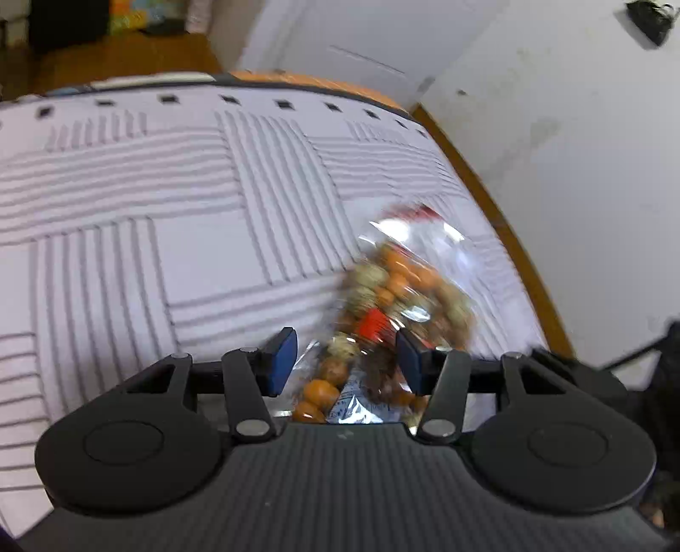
[INFO] the point at <494, 130> camera depth: 1.285 meters.
[INFO] the point at <327, 28> vs the point at <387, 107> nearer: The point at <387, 107>.
[INFO] camera-to-point at <563, 195> distance: 1.116 meters.
[INFO] closer to camera (the point at <287, 53> vs the point at <345, 328>): The point at <345, 328>.
[INFO] lens-to-point at <519, 257> distance: 1.334 meters.
